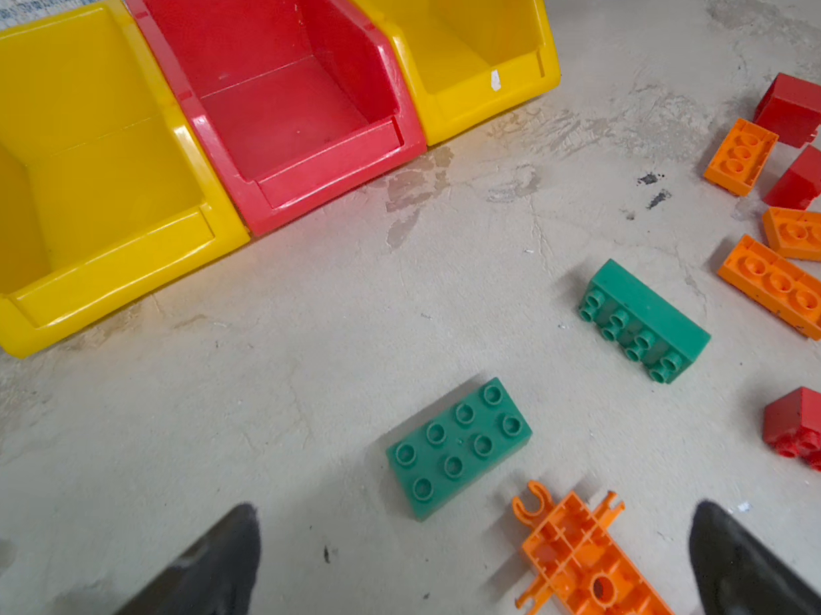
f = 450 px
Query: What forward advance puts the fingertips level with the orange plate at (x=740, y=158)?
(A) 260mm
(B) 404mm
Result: A
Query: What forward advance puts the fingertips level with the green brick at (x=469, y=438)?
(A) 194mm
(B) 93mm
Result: B
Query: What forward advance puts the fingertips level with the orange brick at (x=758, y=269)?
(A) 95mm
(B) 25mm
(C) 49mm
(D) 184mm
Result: D
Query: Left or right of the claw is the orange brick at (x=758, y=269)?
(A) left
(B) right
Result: B
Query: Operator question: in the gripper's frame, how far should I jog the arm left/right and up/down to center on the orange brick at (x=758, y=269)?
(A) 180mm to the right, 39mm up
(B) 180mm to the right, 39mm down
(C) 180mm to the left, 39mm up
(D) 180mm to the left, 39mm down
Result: B
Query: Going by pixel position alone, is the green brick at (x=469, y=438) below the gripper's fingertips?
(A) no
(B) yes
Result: A
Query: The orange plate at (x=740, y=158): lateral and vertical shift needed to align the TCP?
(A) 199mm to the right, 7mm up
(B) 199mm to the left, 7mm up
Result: A
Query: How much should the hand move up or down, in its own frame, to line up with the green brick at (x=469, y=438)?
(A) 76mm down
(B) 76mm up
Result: A
